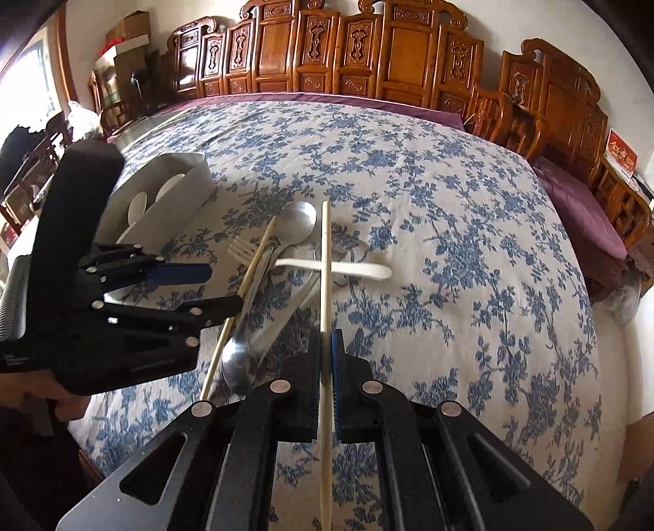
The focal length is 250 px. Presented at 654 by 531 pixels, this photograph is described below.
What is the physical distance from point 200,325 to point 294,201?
199 millimetres

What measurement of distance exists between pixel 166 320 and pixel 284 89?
4.684ft

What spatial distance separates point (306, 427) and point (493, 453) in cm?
5.7

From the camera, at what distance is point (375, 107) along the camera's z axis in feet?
2.805

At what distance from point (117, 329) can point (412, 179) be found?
36.3 cm

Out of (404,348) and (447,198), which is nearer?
(404,348)

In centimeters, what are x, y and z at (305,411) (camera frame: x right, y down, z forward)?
(-0.6, 4.4, 7.2)

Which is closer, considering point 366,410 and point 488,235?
point 366,410

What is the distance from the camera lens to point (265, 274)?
22.7 cm

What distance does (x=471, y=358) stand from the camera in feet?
0.581

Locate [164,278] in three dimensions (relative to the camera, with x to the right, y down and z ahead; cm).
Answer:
(-12.7, 0.2, 16.8)

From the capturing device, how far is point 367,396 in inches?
2.94

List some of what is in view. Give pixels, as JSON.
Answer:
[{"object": "chopstick", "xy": [325, 262]}]

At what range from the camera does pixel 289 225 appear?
0.859ft

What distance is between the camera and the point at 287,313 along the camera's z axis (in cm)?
20.3

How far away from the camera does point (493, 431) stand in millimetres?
137

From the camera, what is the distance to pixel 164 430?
53 millimetres

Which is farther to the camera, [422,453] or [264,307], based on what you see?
[264,307]
